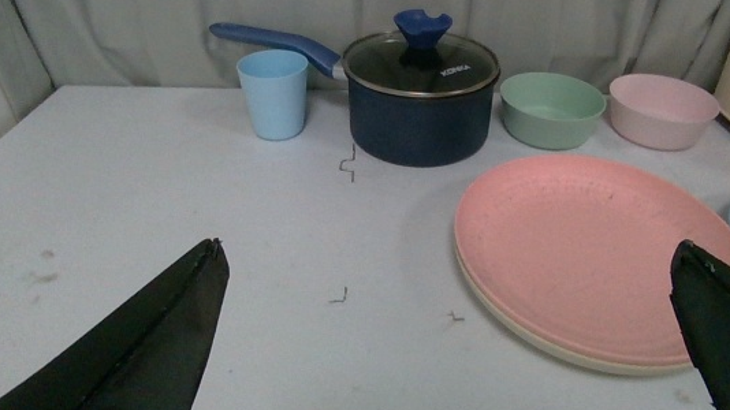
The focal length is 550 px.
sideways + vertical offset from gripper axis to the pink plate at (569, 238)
148 millimetres to the right and 246 millimetres down
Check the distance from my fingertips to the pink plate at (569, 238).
around 402 millimetres
